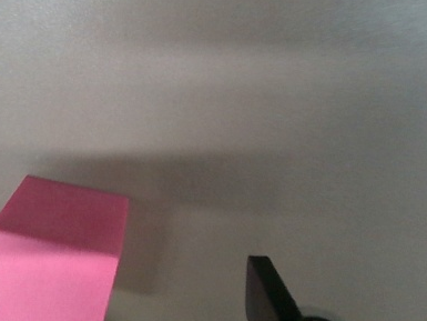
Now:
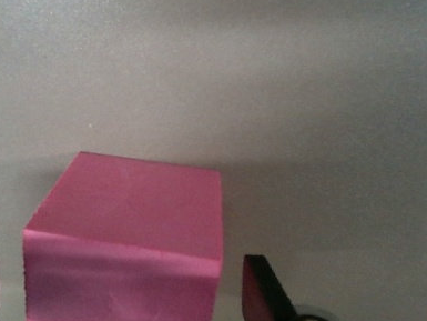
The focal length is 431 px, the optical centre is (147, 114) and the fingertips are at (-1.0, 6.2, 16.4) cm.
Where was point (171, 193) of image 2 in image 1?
[92, 211]
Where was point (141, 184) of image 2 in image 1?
[71, 203]
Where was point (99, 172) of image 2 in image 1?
[41, 192]
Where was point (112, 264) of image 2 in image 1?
[49, 258]
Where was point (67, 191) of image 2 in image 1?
[18, 203]
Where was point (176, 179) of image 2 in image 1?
[96, 200]
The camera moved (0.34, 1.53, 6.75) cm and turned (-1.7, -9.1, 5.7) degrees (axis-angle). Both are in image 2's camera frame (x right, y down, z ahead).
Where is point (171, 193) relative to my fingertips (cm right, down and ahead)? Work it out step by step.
Same point in image 1: (92, 211)
Lens distortion: small
With the camera's turn undone = (92, 211) rotated by (1.7, 9.1, -5.7) degrees = (170, 199)
Shift in y = 199 - 193 = 6 px, too small to triangulate
Estimated depth ≈ 15.6 cm
Right of the camera = (x - centre x) * depth / focal length = (171 - 147) * 15.6 / 431 = 0.9 cm
Down from the camera = (y - centre y) * depth / focal length = (193 - 114) * 15.6 / 431 = 2.9 cm
From the fingertips = (right, down, depth) - fingertips = (0.9, 2.9, 15.6) - (-1.0, 6.2, 16.4) = (1.9, -3.3, -0.8) cm
Is that point where the fingertips would close? no
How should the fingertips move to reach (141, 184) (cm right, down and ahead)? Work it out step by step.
Same point in image 1: (71, 203)
Lens distortion: small
With the camera's turn undone = (71, 203) rotated by (1.7, 9.1, -5.7) degrees = (149, 192)
Shift in x = 149 - 141 = 8 px, too small to triangulate
Estimated depth ≈ 16.0 cm
Right of the camera = (x - centre x) * depth / focal length = (141 - 147) * 16.0 / 431 = -0.2 cm
Down from the camera = (y - centre y) * depth / focal length = (184 - 114) * 16.0 / 431 = 2.6 cm
From the fingertips = (right, down, depth) - fingertips = (-0.2, 2.6, 16.0) - (-1.0, 6.2, 16.4) = (0.8, -3.6, -0.4) cm
Is that point where the fingertips would close? no
